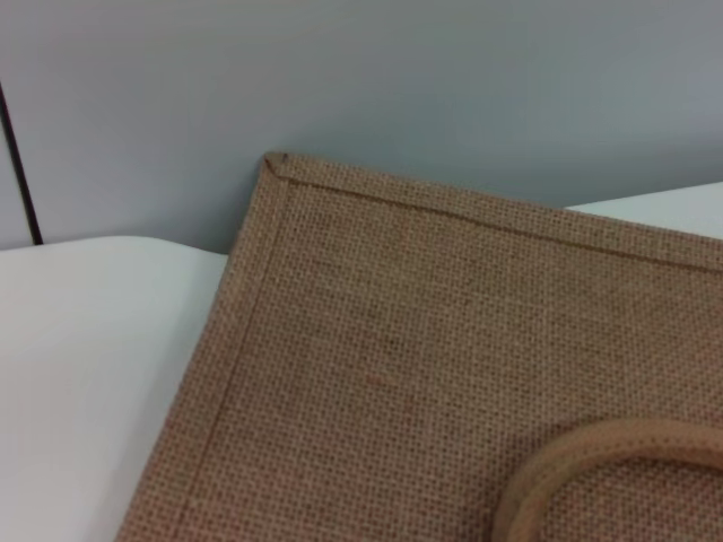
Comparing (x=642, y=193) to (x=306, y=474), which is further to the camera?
(x=642, y=193)

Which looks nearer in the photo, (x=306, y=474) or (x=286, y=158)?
(x=306, y=474)

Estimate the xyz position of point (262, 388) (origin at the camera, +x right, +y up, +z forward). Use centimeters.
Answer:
(-3.0, -3.8, 22.4)

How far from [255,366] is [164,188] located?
0.086 m

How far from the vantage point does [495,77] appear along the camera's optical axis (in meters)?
0.267

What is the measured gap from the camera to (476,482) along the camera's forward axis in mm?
214

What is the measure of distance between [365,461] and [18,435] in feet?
0.360

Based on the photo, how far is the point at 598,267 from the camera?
0.871 ft

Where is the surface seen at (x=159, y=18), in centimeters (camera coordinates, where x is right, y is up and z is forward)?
(-6.1, 8.1, 21.9)

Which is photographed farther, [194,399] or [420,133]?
[420,133]

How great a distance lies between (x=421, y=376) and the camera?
0.233m

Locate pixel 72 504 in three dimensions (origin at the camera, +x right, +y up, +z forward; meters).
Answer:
(-0.084, -0.069, 0.208)

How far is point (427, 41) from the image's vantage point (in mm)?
248

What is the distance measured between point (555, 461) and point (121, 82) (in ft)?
0.611

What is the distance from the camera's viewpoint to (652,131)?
1.011ft

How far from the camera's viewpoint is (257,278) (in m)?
0.246

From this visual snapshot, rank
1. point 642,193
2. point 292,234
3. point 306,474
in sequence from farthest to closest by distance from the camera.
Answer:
1. point 642,193
2. point 292,234
3. point 306,474

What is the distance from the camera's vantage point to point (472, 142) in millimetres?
288

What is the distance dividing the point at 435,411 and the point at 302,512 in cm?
5.4

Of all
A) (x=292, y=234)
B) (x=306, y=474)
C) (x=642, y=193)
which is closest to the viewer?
(x=306, y=474)

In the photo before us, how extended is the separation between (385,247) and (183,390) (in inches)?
3.56

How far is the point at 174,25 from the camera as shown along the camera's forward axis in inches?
8.75

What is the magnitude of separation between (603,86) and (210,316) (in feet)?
0.598
